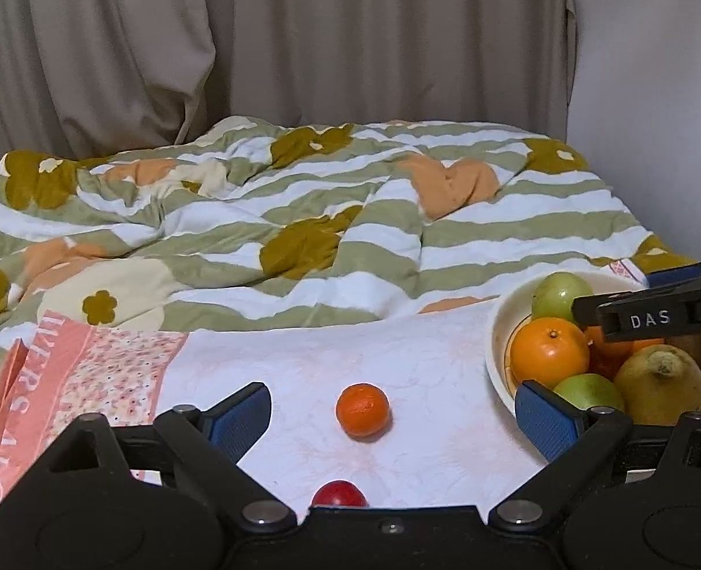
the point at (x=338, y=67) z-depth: 1.24 m.
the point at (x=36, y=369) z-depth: 0.34 m.
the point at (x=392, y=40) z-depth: 1.16 m.
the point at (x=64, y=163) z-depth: 0.89 m.
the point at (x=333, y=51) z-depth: 1.21 m.
